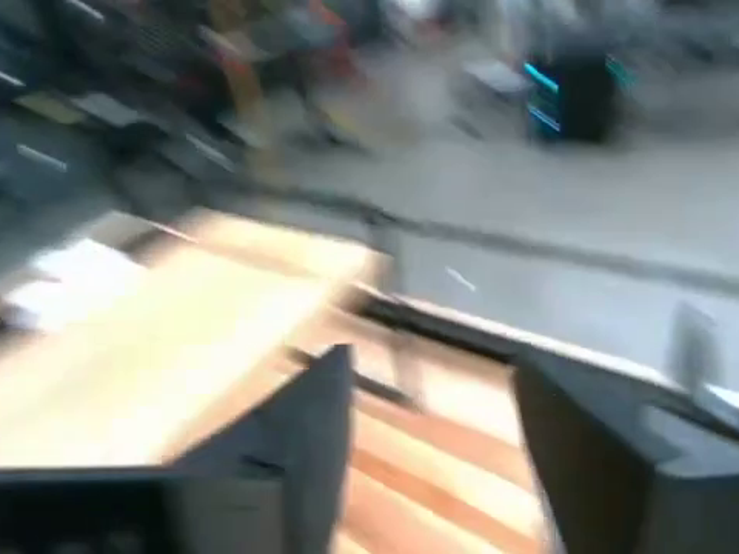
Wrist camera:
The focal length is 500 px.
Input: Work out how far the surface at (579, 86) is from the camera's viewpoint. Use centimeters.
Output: ~236.9 centimeters
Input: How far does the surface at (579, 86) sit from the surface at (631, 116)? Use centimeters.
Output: ~39.1 centimeters
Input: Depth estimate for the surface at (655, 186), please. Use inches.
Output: ~80.0 inches
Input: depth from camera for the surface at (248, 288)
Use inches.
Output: ~13.2 inches
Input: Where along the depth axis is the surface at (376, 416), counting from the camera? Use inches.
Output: ~16.1 inches
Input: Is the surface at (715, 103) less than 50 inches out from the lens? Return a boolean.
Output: False
